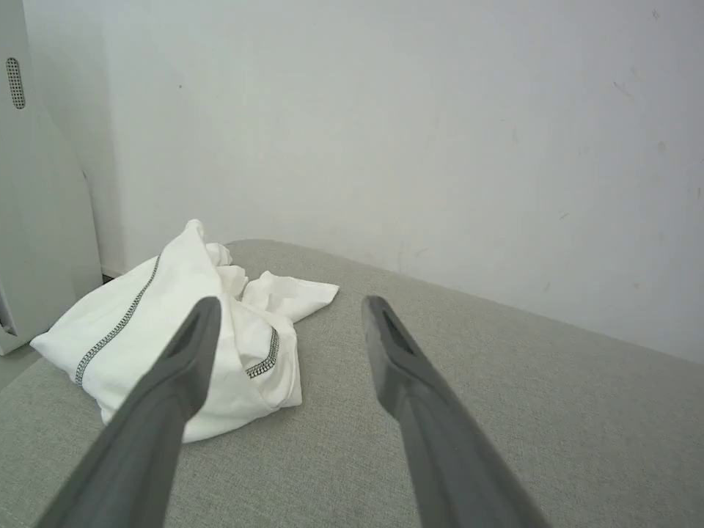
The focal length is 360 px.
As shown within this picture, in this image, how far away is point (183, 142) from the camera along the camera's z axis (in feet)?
2.460

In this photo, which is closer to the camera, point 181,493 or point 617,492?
point 181,493

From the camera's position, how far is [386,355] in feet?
0.278

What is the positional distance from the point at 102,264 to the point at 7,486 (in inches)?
37.38

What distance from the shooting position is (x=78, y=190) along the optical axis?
0.785 meters

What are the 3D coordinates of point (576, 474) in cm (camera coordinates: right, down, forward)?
(16.9, 15.9, 29.3)

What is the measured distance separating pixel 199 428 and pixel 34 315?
0.817 meters

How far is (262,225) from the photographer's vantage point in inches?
31.30

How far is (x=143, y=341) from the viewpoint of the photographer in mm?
267

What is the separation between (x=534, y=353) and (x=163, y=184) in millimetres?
809

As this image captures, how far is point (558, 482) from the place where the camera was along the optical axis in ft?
0.934

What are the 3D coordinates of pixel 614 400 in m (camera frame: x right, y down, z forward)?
(0.252, 0.132, 0.379)

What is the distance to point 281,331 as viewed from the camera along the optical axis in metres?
0.324

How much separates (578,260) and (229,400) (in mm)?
636

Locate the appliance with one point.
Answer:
(20, 221)

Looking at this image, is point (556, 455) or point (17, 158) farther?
point (17, 158)

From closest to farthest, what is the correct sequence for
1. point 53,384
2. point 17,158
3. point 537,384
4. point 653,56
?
point 53,384, point 537,384, point 653,56, point 17,158

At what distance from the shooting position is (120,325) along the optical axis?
0.281 metres
